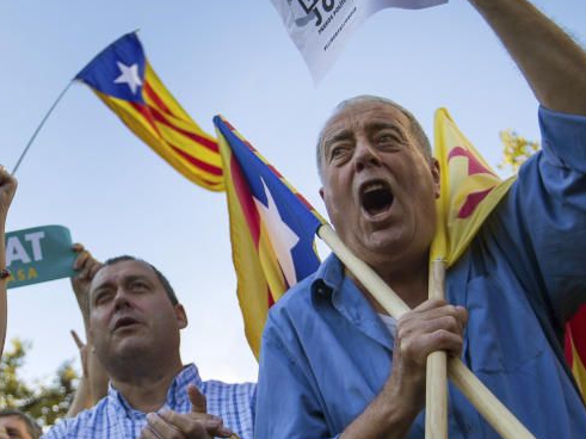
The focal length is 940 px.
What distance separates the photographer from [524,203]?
241 centimetres

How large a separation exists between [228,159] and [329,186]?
5.97 ft

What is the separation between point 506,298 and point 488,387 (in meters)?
0.27

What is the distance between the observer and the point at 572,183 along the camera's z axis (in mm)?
2252

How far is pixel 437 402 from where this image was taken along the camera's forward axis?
1861 millimetres

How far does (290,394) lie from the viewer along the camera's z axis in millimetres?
2333

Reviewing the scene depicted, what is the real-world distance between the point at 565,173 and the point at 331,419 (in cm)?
80

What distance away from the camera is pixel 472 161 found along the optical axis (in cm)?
324

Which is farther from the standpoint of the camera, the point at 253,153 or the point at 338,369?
the point at 253,153

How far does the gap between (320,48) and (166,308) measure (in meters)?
1.27

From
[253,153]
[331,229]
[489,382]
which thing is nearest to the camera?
[489,382]

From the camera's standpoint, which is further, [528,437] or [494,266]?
[494,266]

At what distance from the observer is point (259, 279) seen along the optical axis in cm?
391

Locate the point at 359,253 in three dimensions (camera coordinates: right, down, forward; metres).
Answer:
(0.18, 0.09, 2.56)

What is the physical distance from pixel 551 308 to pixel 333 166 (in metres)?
0.69

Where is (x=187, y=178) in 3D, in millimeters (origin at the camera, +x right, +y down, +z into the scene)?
(-655, -257, 5843)

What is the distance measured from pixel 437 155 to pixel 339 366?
1.28 meters

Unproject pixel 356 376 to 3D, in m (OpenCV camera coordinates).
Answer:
(0.15, 0.38, 2.27)

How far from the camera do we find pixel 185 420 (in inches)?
95.7

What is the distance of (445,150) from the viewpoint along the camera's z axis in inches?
131

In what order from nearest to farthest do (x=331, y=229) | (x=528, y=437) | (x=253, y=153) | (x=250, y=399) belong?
1. (x=528, y=437)
2. (x=331, y=229)
3. (x=250, y=399)
4. (x=253, y=153)

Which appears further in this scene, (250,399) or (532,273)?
(250,399)

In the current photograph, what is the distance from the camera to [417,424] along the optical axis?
2.16 metres
